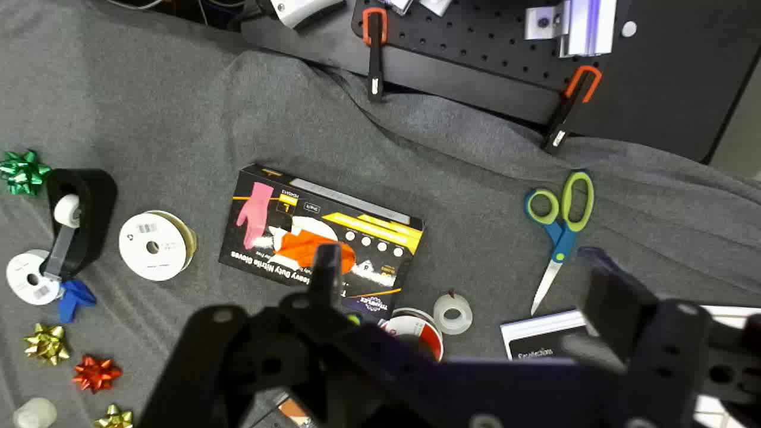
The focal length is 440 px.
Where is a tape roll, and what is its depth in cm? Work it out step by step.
Position in the image: (441, 315)
Edges: (444, 294), (460, 333)
Apparent span = √((460 − 444)² + (333 − 294)²) = 42 px
Real span ≈ 6.0 cm
Distance from the camera = focal length × real span ÷ apparent span = 440 × 6.0 ÷ 42 = 62.9 cm
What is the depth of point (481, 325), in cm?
63.2
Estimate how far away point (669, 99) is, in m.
0.542
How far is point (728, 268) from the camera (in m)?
0.581
